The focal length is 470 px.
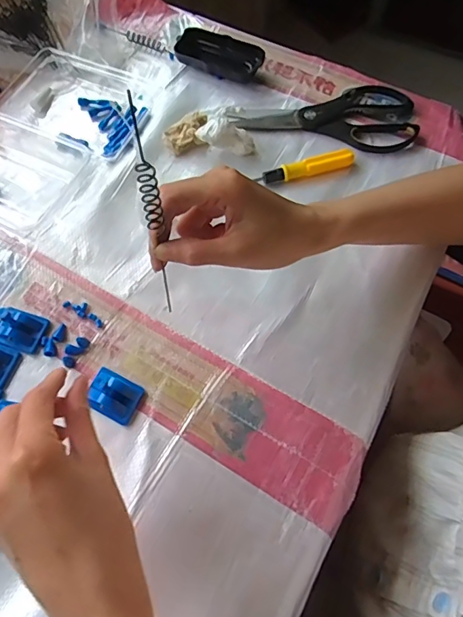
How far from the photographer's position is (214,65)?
54.1 centimetres

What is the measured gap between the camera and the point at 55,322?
0.436 m

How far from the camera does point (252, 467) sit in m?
0.391

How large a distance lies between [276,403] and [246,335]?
0.066 meters

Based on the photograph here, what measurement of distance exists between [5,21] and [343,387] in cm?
63.8

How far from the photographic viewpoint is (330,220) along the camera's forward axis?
35.6cm

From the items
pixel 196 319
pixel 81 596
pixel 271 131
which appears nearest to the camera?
pixel 81 596

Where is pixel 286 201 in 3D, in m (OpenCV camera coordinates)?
(0.041, -0.081, 0.344)

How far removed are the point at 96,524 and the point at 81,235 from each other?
28.9 cm

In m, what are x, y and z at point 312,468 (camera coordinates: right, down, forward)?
(0.063, 0.123, 0.391)

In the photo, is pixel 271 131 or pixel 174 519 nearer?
pixel 174 519

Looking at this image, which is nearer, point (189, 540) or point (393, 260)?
point (189, 540)

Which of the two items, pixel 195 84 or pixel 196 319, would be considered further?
pixel 195 84

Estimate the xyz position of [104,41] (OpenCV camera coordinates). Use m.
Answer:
(-0.169, -0.358, 0.581)

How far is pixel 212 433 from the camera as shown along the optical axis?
0.401 meters

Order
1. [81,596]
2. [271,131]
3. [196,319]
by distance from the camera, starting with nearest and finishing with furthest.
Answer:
1. [81,596]
2. [196,319]
3. [271,131]

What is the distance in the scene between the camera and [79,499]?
264 mm

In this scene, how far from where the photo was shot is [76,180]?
1.627ft

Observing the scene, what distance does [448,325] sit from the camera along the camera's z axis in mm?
864

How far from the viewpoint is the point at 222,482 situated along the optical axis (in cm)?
38.9

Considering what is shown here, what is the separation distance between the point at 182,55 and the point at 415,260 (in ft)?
1.224

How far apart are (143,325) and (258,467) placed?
0.156 m

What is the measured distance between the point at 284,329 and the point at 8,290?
266 millimetres
